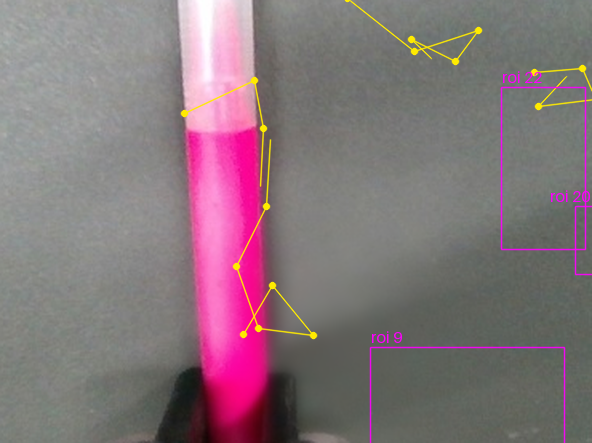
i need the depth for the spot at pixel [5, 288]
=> 15.3 cm from the camera.
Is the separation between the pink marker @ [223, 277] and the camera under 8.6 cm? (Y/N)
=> N.
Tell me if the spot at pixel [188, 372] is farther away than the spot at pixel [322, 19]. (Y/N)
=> Y.
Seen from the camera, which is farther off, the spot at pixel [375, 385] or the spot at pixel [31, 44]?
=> The spot at pixel [375, 385] is the farther one.
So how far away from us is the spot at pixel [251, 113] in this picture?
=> Maybe 13.3 cm.
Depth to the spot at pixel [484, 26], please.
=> Depth: 14.1 cm.
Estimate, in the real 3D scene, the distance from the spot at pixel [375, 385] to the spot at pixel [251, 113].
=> About 8.1 cm, straight-line.
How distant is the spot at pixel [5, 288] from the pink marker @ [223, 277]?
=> Straight line: 5.9 cm.
